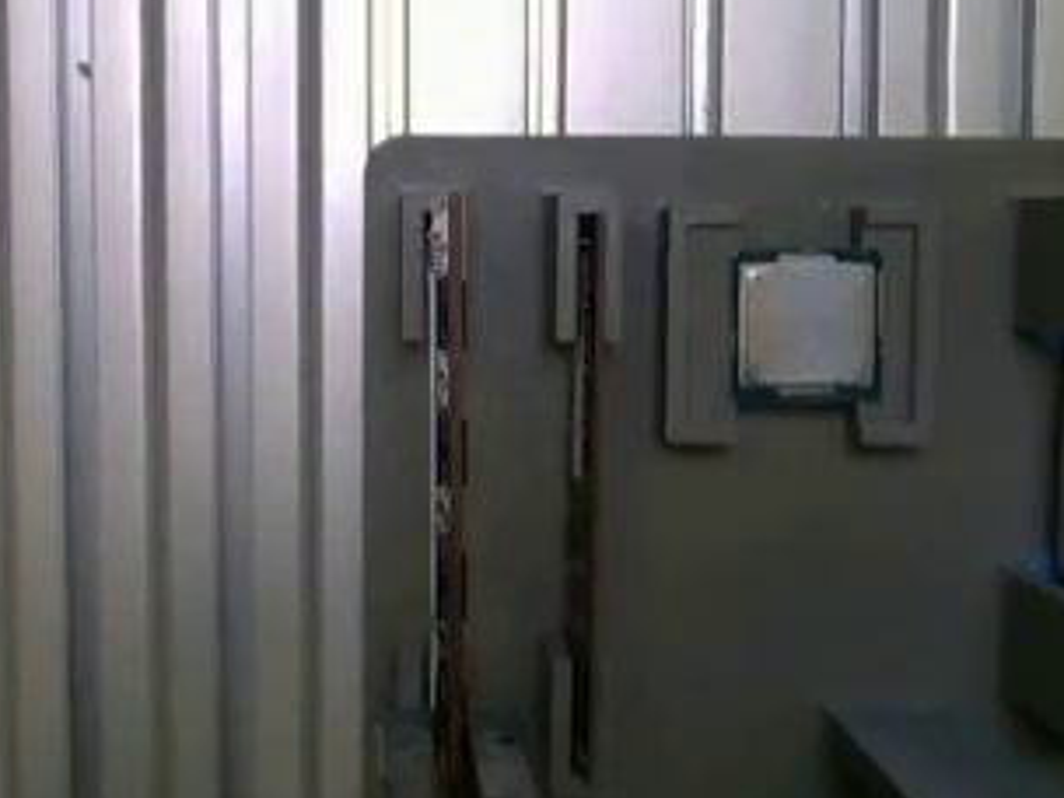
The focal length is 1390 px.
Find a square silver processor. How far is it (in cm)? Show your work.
Location: (810, 309)
Edges: (805, 401), (810, 254)
Apparent span = sqrt((810 - 805)^2 + (401 - 254)^2) = 147 px
Physical span ≈ 3.5 cm
Distance from the camera = focal length * physical span / apparent span = 1390 * 3.5 / 147 = 33.1 cm
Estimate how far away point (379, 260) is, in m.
0.343
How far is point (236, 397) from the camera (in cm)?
35.2
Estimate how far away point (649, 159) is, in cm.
33.7
